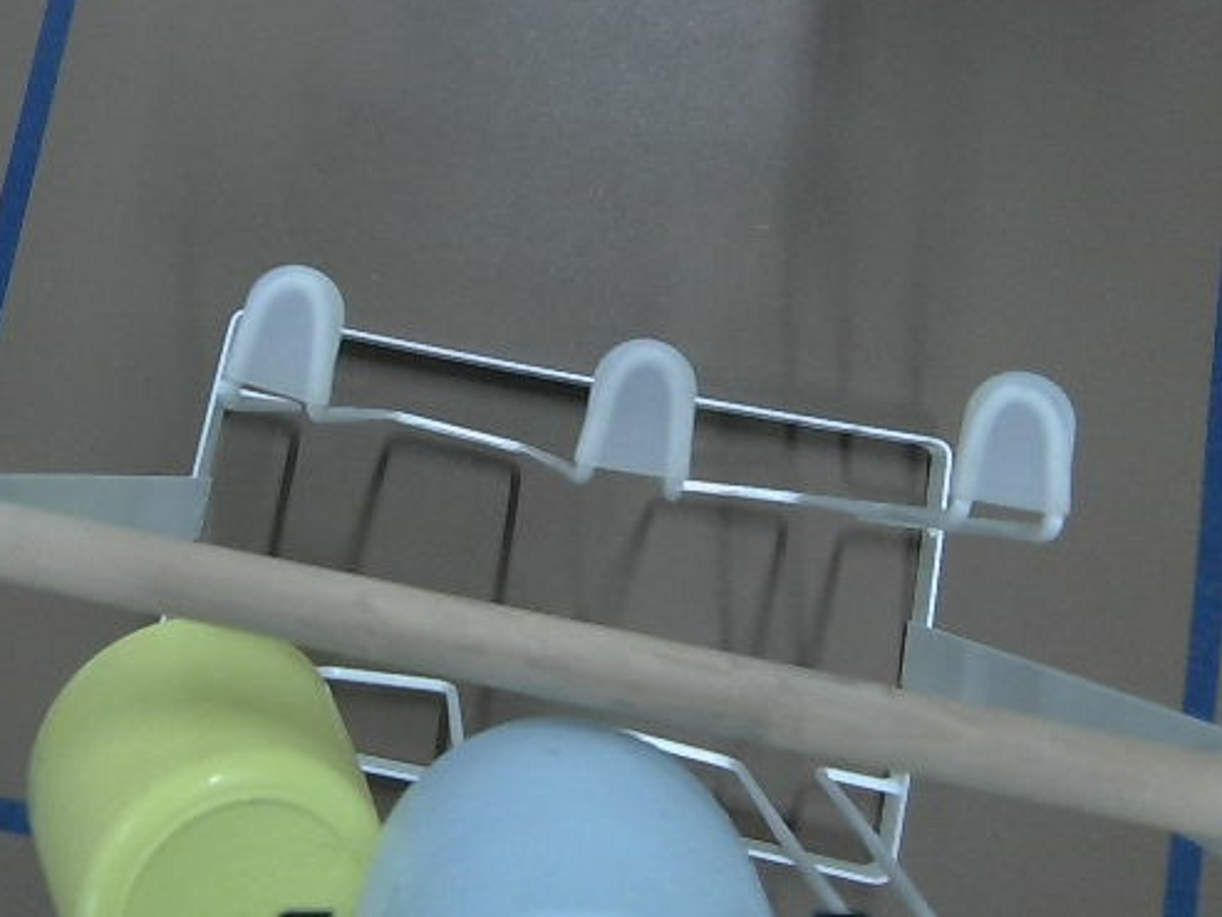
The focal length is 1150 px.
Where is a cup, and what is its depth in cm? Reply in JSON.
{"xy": [199, 789], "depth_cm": 20.5}
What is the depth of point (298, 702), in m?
0.257
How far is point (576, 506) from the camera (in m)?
0.364
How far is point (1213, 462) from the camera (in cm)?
35.9
